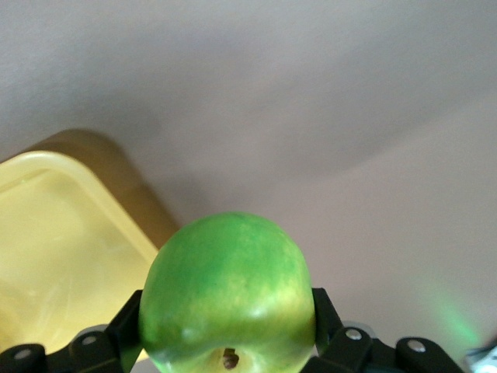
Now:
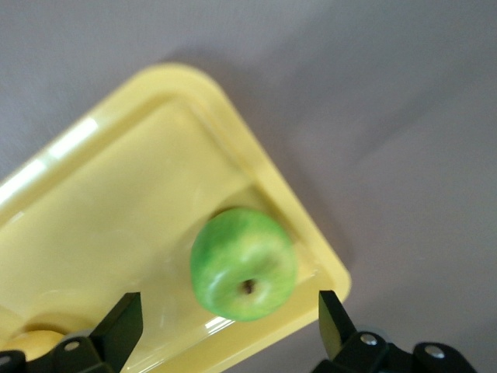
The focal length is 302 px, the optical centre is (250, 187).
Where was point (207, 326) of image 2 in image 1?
hidden
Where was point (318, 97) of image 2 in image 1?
[184, 175]
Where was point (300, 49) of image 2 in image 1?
[166, 140]
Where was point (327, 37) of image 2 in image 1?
[189, 135]
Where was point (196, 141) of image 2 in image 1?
[80, 194]
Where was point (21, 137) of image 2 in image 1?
out of view
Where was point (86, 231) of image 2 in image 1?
out of view
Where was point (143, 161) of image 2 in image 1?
[36, 201]
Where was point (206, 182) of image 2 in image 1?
[91, 223]
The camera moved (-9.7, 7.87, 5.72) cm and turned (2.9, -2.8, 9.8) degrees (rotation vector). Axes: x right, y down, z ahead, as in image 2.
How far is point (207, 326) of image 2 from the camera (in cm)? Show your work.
In image 1: hidden, so can't triangulate
Depth by eye ≈ 32.3 cm
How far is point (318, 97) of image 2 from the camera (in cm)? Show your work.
In image 1: (184, 175)
Lens distortion: small
Corrected for the turn = (184, 175) rotated by (-2.9, 2.8, -9.8) degrees = (199, 200)
Disparity in x = 199 - 318 = -119 px
Pixels from centre = 199 - 250 = -51 px
Depth = (focal length * move right - pixels from centre * move ahead) / disparity = (302 * (-9.7) - (-51) * 5.72) / (-119) = (-2929.4 - (-291.72)) / (-119) = -2637.68 / (-119) = 22.2 cm
